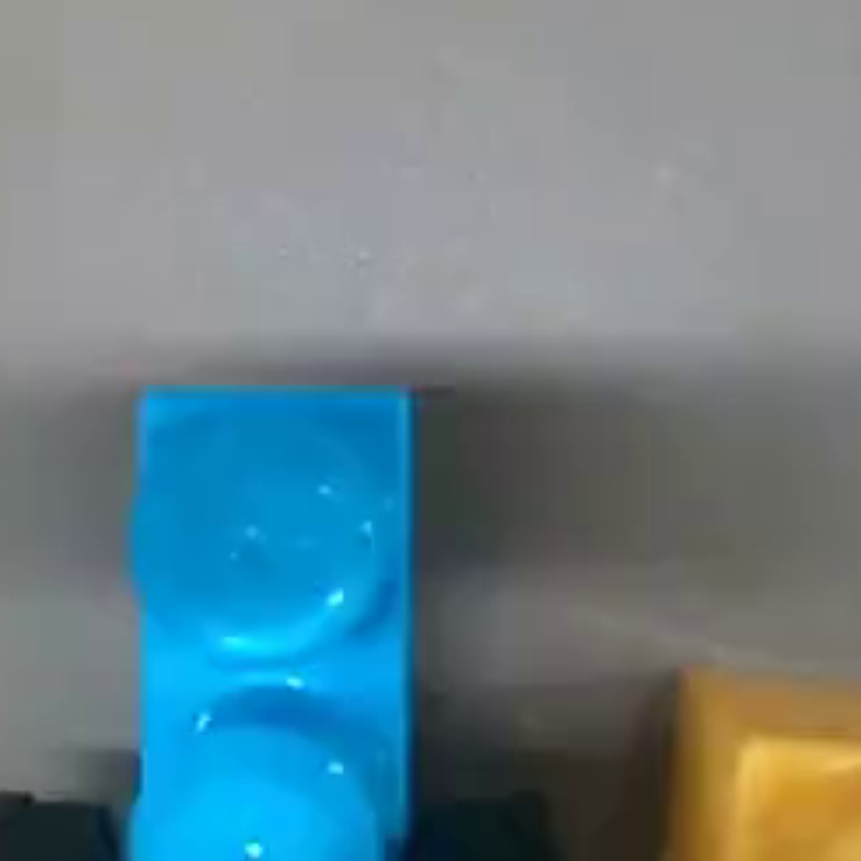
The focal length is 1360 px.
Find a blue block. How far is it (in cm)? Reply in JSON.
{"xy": [278, 491], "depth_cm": 14.0}
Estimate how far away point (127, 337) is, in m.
0.19
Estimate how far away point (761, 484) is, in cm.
18.8
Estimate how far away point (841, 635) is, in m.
0.19
